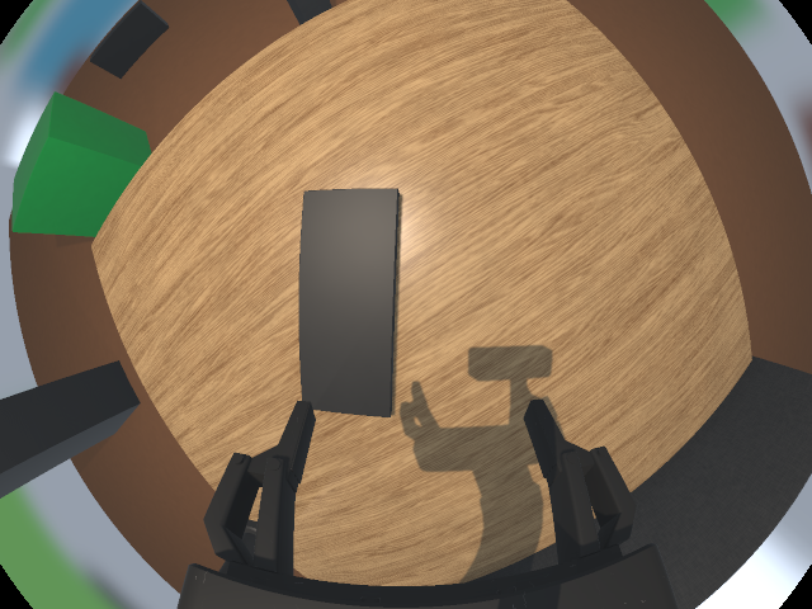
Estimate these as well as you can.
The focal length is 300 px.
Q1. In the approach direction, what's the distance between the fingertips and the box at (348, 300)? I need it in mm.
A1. 191 mm.

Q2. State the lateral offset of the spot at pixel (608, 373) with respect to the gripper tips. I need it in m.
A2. Right 0.258 m.

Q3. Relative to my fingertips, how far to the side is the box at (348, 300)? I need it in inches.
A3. Left 2.6 in.

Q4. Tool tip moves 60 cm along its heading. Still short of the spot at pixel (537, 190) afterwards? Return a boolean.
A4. False

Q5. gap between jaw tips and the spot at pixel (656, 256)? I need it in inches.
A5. 15.6 in.

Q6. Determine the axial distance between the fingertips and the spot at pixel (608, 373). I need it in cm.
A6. 15.0 cm.

